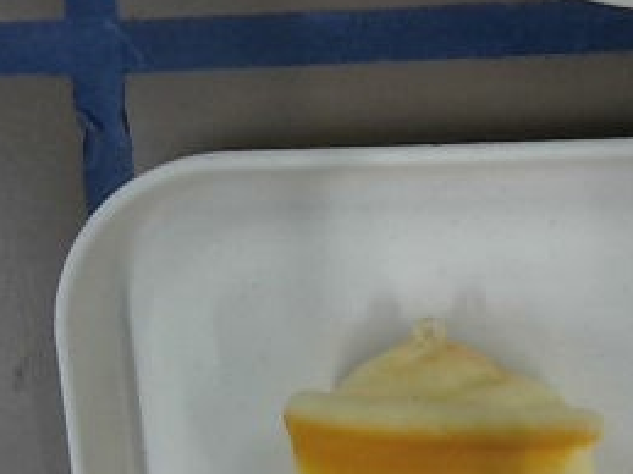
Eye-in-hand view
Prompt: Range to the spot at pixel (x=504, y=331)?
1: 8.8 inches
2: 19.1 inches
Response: 1

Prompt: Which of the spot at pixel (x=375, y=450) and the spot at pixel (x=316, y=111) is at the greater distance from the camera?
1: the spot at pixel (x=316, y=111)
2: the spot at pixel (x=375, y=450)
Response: 1

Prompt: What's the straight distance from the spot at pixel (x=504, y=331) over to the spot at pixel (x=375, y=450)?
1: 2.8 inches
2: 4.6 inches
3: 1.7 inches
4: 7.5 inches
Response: 3

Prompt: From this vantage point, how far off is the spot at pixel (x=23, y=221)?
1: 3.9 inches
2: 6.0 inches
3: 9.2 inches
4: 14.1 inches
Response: 3

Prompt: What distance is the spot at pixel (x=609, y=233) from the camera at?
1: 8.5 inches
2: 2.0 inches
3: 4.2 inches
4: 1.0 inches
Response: 1

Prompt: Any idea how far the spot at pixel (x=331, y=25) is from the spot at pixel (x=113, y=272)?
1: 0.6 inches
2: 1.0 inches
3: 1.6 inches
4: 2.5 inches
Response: 4

